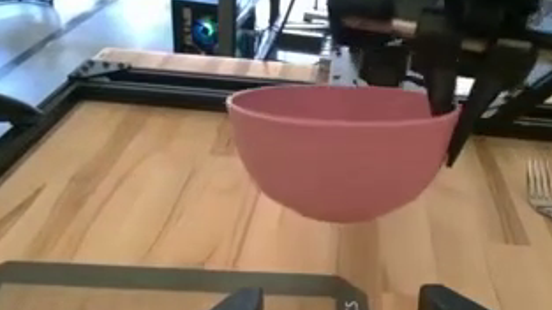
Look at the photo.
Which object lies further away from the lens, the spot at pixel (111, 113) or the bowl @ (341, 154)?
Answer: The spot at pixel (111, 113).
Which object lies further away from the lens, the spot at pixel (346, 143) or the spot at pixel (193, 7)?
Answer: The spot at pixel (193, 7).
Which object lies further away from the lens, the spot at pixel (161, 309) or the spot at pixel (489, 11)?
Answer: The spot at pixel (161, 309).
Which object lies further away from the lens, the spot at pixel (39, 71) or the spot at pixel (477, 18)?
Answer: The spot at pixel (39, 71).
If you stretched a string from the bowl @ (341, 154) straight to the spot at pixel (39, 71), how long would it be in cm?
Answer: 313 centimeters.
